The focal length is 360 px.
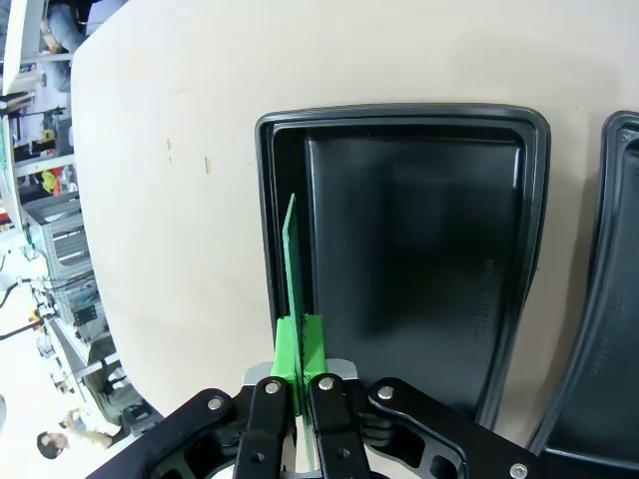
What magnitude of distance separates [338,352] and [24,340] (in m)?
2.44

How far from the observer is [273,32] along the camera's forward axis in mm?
192

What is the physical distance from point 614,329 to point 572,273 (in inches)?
1.42

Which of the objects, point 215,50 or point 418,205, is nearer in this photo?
point 418,205

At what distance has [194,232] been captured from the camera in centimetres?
29.4

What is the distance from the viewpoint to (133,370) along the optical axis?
533 mm

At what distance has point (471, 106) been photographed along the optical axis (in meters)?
0.12

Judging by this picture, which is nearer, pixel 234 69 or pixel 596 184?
pixel 596 184

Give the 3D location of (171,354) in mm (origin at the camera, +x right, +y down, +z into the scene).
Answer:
(-185, 131, 403)

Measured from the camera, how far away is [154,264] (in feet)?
1.18

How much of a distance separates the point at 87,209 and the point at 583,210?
0.58 meters

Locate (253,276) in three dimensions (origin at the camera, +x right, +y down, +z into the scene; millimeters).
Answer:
(-51, 22, 263)

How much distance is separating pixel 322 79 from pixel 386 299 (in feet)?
0.42

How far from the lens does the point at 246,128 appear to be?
22.7 cm

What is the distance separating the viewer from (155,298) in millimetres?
383

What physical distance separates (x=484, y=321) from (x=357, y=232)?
82 millimetres

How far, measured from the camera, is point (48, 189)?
116.09 inches

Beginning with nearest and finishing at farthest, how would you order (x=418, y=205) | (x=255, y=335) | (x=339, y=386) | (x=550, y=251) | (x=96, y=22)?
(x=339, y=386)
(x=550, y=251)
(x=418, y=205)
(x=255, y=335)
(x=96, y=22)

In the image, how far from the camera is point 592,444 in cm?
13.8

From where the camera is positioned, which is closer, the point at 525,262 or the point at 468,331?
the point at 525,262

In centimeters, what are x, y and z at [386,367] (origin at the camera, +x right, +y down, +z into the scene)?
(3.9, 7.3, 20.9)

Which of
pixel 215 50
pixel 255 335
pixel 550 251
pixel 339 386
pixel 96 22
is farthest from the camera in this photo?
pixel 96 22

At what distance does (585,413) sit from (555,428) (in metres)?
0.02
